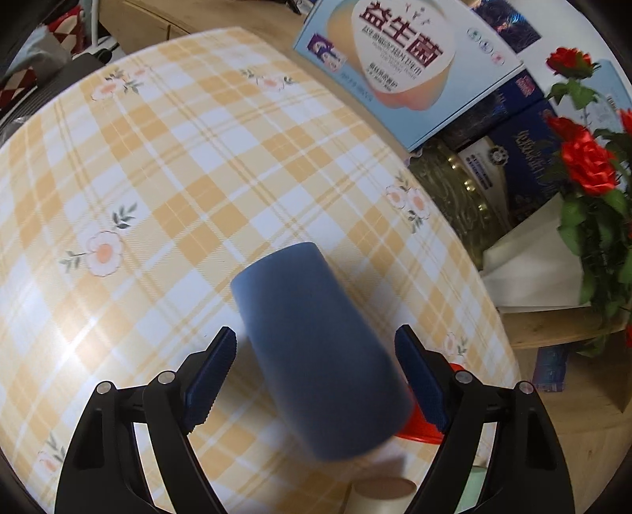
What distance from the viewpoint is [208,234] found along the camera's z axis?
14.7 centimetres

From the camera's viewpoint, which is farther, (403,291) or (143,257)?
(403,291)

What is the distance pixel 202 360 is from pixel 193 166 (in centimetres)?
13.7

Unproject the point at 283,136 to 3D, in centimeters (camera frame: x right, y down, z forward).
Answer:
(-2.8, -11.2, 19.3)

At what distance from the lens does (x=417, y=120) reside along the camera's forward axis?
0.278m

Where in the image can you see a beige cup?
(381,492)

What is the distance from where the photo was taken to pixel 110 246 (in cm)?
11.4

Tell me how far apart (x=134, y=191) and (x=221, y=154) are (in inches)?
2.82

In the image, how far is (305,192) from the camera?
188 mm

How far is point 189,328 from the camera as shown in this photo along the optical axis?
0.421 feet

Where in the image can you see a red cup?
[423, 431]

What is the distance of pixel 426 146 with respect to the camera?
0.351 m

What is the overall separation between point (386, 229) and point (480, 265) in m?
0.242

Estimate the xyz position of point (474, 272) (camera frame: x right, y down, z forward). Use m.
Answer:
(0.221, 0.013, 0.283)

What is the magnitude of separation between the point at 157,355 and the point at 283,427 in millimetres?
94

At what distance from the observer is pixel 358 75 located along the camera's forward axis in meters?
0.273

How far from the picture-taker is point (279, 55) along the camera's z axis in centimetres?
22.7

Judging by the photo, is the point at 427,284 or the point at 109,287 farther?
the point at 427,284
